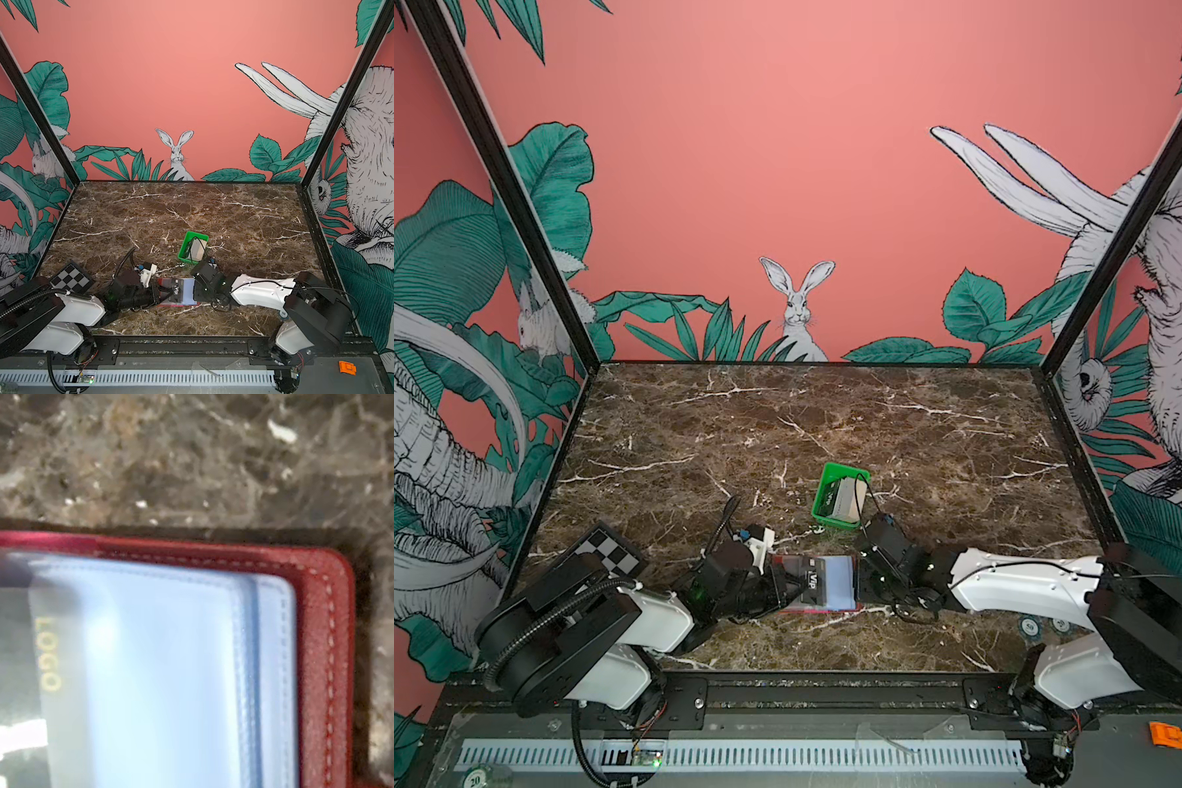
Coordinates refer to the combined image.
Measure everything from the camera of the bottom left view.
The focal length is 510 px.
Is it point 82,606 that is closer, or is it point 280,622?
point 280,622

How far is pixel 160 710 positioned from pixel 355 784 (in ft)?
0.13

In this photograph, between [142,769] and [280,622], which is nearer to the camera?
[280,622]

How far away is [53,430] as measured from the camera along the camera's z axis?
12.5 centimetres

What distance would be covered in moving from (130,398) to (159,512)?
22mm

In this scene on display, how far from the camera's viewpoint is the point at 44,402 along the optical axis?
0.411ft

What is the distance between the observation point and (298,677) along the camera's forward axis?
0.09 meters

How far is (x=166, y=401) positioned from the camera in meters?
0.10

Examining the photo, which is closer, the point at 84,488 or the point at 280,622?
the point at 280,622

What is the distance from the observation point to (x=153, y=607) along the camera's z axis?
0.10 metres

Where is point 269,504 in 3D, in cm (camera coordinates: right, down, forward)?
(1.4, -1.5, 9.5)

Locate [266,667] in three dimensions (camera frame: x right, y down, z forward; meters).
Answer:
(0.013, 0.012, 0.087)

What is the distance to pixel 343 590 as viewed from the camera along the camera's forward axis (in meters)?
0.08

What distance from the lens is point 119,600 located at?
102mm

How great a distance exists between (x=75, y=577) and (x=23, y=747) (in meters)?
0.04

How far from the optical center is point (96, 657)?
10.8cm

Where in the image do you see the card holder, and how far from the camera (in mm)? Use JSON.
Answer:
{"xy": [329, 670], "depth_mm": 85}
